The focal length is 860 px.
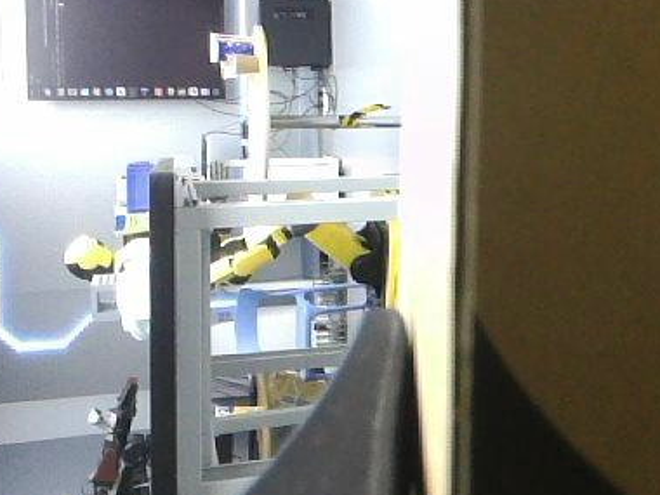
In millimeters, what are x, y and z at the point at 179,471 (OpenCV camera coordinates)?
(-284, 426, 1768)

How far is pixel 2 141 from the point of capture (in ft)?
16.06

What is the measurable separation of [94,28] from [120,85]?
0.35 m

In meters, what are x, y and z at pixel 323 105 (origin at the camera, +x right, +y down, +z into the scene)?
(-0.039, -0.817, 4.895)

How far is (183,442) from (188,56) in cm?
356.9

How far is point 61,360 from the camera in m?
4.96

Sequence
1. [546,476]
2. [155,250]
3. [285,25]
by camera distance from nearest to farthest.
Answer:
[546,476]
[155,250]
[285,25]

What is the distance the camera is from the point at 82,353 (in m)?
4.97

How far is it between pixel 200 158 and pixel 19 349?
1.39 m

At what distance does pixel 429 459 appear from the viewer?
0.09 m

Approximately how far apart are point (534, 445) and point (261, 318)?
13.944 feet

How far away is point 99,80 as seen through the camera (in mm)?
4911

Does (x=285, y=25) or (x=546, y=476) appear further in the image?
(x=285, y=25)

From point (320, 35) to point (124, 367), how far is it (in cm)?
213.3

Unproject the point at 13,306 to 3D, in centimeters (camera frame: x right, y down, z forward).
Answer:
(-169.6, 30.1, 493.1)

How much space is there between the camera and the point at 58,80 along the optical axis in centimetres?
488.3

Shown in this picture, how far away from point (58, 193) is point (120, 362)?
99.4 cm

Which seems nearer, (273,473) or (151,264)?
(273,473)

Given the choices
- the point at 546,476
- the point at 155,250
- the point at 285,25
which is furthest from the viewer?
the point at 285,25

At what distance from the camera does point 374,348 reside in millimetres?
104

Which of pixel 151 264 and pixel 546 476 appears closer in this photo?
pixel 546 476

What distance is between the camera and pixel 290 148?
16.404 ft

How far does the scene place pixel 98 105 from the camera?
494.2cm
